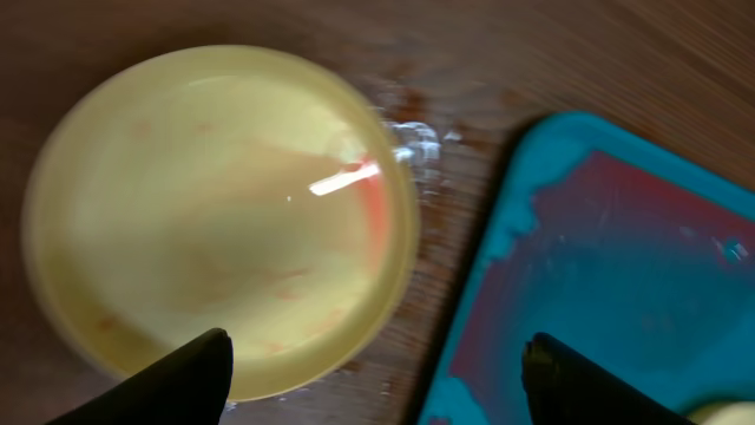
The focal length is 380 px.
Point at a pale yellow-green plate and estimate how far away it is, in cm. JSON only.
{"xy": [221, 208], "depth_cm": 21.0}
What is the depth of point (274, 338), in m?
0.23
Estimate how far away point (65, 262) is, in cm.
18.3
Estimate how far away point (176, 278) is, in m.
0.21
